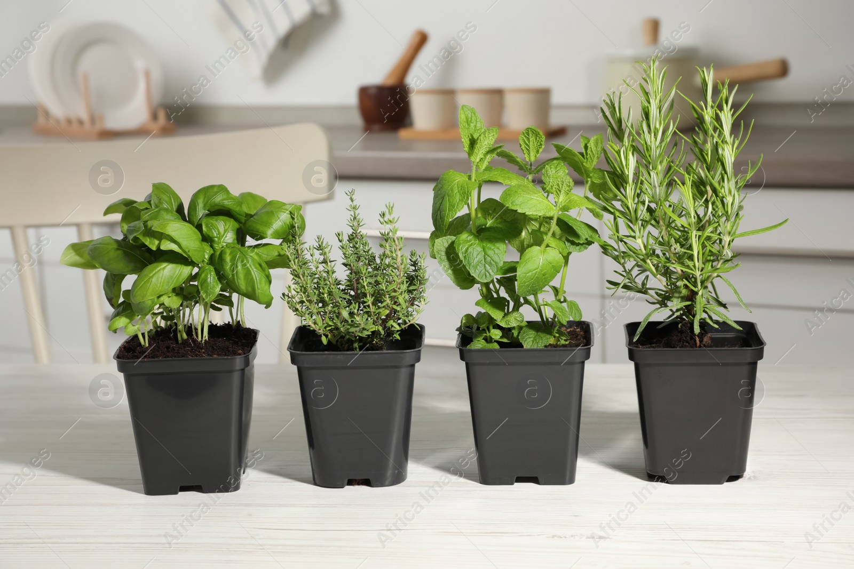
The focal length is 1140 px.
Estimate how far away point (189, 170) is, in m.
1.40
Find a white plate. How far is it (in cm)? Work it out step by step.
Pixel: (103, 70)
Endpoints: (33, 58), (161, 87)
Size in the image = sqrt((161 - 33)^2 + (87 - 58)^2) = 131 px
Actual size ≈ 24.1 cm
Depth = focal length * actual size / size in the image = 1140 * 24.1 / 131 = 209.7 cm
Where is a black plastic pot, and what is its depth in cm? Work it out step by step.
Pixel: (358, 409)
Endpoints: (353, 351), (361, 483)
Size in the image = sqrt((361 - 353)^2 + (483 - 351)^2) = 132 px
Actual size ≈ 11.9 cm
Depth = focal length * actual size / size in the image = 1140 * 11.9 / 132 = 102.8 cm
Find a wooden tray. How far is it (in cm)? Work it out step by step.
Pixel: (455, 133)
Endpoints: (397, 135), (564, 131)
Size in the image = sqrt((564 - 397)^2 + (135 - 131)^2) = 167 px
Actual size ≈ 28.6 cm
Depth = focal length * actual size / size in the image = 1140 * 28.6 / 167 = 195.2 cm
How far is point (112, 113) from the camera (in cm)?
215.6
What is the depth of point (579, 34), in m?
2.03
